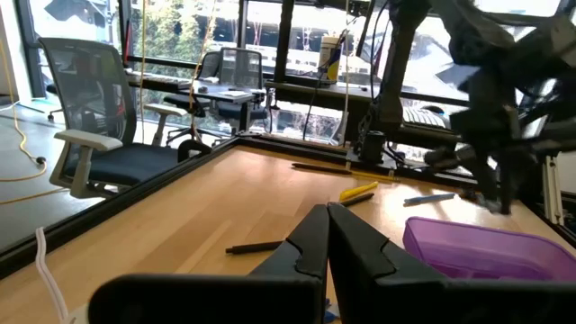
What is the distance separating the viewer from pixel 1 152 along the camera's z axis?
8.228 ft

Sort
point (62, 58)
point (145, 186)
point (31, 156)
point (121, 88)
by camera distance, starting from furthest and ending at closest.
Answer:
1. point (31, 156)
2. point (121, 88)
3. point (62, 58)
4. point (145, 186)

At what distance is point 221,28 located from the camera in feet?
11.019

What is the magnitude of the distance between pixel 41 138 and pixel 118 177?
2.367m

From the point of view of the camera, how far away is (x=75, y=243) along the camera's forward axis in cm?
36.4

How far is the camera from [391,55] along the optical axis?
662 millimetres

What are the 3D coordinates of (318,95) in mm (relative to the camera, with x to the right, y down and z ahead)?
(105, -266, 1117)

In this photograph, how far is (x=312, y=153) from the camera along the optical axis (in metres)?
0.797

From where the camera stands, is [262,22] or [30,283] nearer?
[30,283]

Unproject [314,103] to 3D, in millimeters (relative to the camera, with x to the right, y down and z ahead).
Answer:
(92, -241, 1130)

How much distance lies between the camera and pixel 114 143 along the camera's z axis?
4.074ft

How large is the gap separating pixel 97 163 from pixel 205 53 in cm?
218.8

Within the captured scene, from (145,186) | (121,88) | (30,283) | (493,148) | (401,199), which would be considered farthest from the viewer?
(121,88)

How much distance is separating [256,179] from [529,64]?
48.6 cm

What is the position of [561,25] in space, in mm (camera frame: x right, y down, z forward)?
(340, -176, 364)

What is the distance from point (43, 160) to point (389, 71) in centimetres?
291.7

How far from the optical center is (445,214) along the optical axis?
0.578 metres

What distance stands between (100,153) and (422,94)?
315.3 cm

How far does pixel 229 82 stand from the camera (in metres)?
3.178

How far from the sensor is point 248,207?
507 mm

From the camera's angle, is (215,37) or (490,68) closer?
(490,68)

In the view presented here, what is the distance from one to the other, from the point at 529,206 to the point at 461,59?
0.432 m

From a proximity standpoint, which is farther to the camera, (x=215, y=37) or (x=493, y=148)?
(x=215, y=37)
